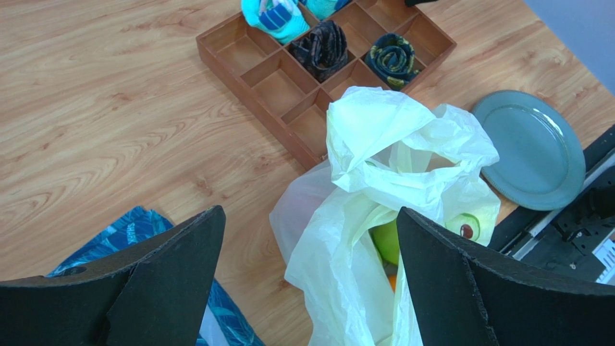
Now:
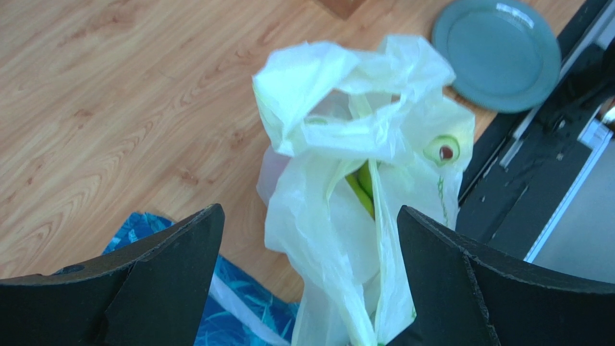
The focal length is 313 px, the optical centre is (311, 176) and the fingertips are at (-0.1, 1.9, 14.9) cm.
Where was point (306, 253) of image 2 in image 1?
[332, 297]
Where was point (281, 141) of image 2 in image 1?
[344, 173]
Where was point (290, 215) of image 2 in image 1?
[324, 251]
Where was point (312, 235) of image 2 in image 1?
[337, 279]
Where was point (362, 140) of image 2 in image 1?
[415, 194]
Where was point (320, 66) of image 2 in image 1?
[397, 110]
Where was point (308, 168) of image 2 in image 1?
[346, 208]
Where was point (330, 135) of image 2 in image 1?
[388, 181]
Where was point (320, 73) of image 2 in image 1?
[396, 118]
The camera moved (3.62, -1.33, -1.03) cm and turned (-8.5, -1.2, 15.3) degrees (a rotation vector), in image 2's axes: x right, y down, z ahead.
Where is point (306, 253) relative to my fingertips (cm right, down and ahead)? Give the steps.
Same point in image 1: (332, 297)
Lens distortion: small
With the camera's turn undone = (332, 297) rotated by (8.5, 1.2, -15.3) degrees = (361, 237)
Parallax in x = 361 - 306 = 55 px
Pixels from centre = 361 - 311 = 50 px
Depth = (focal length * move right - pixels from centre * move ahead) / parallax = (313 * 3.62 - 50 * (-1.03)) / 55 = (1133.06 - (-51.5)) / 55 = 1184.56 / 55 = 21.5 cm
Right of the camera = (x - centre x) * depth / focal length = (306 - 311) * 21.5 / 313 = -0.3 cm
Down from the camera = (y - centre y) * depth / focal length = (253 - 176) * 21.5 / 313 = 5.3 cm
Offset = (right, down, depth) - fingertips = (-0.3, 5.3, 21.5) - (-0.1, 1.9, 14.9) = (-0.2, 3.4, 6.6) cm
Would the fingertips close on that exact spot? no
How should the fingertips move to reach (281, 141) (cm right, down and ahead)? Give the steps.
Same point in image 1: (344, 173)
Lens distortion: small
With the camera's turn undone = (344, 173) rotated by (8.5, 1.2, -15.3) degrees = (343, 117)
Parallax in x = 343 - 281 = 62 px
Pixels from centre = 343 - 311 = 32 px
Depth = (focal length * move right - pixels from centre * move ahead) / parallax = (313 * 3.62 - 32 * (-1.03)) / 62 = (1133.06 - (-32.96)) / 62 = 1166.02 / 62 = 18.8 cm
Right of the camera = (x - centre x) * depth / focal length = (281 - 311) * 18.8 / 313 = -1.8 cm
Down from the camera = (y - centre y) * depth / focal length = (141 - 176) * 18.8 / 313 = -2.1 cm
Offset = (right, down, depth) - fingertips = (-1.8, -2.1, 18.8) - (-0.1, 1.9, 14.9) = (-1.7, -4.0, 3.9) cm
Would the fingertips close on that exact spot? no
